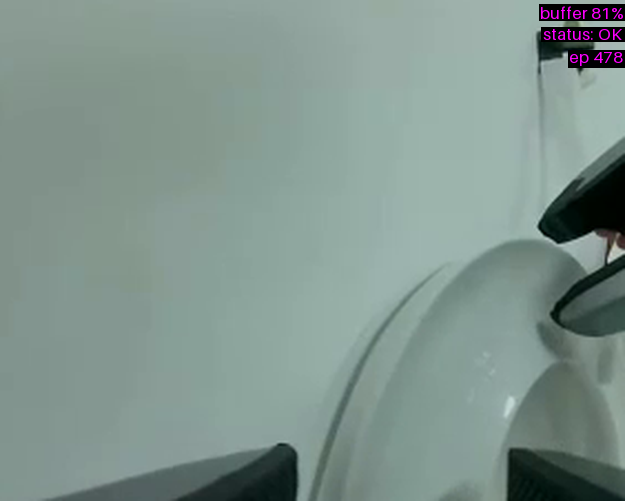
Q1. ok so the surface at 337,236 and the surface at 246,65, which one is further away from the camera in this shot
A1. The surface at 337,236.

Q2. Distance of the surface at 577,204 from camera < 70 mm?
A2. No.

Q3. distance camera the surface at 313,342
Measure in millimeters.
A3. About 421 mm.

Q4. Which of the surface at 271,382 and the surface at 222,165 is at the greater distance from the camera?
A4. The surface at 271,382.

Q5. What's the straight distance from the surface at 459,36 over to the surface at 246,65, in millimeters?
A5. About 366 mm.

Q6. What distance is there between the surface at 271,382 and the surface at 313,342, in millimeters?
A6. About 73 mm.

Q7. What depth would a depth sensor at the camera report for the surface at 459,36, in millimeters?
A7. About 468 mm.

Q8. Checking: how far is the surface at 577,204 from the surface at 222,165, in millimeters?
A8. About 304 mm.

